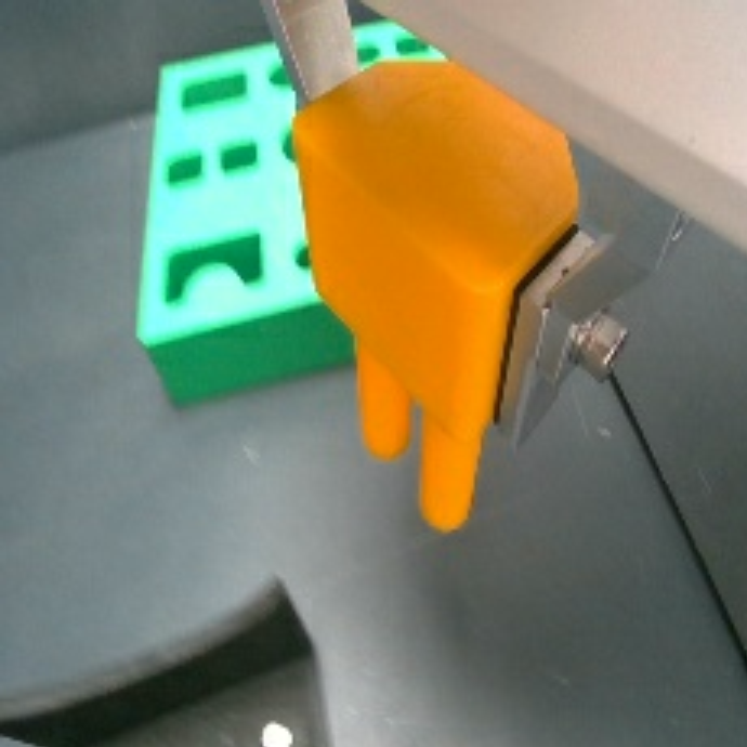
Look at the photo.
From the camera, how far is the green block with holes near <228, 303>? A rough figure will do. 30 centimeters.
